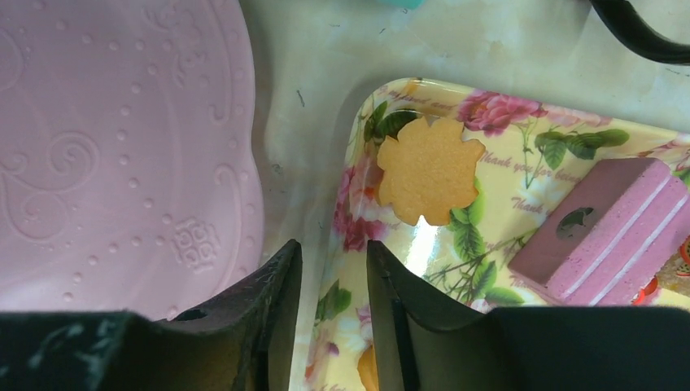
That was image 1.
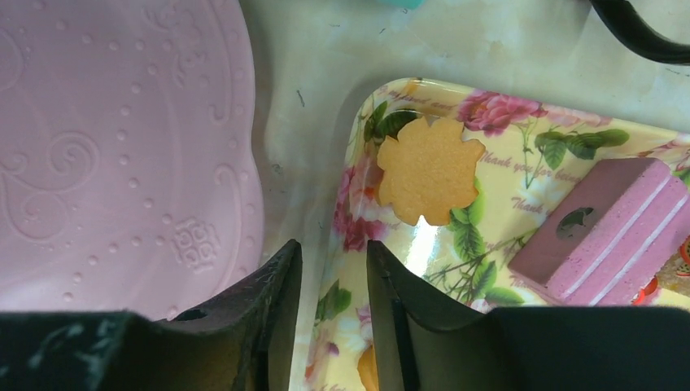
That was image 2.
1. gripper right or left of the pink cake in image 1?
left
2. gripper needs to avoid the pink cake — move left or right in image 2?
left
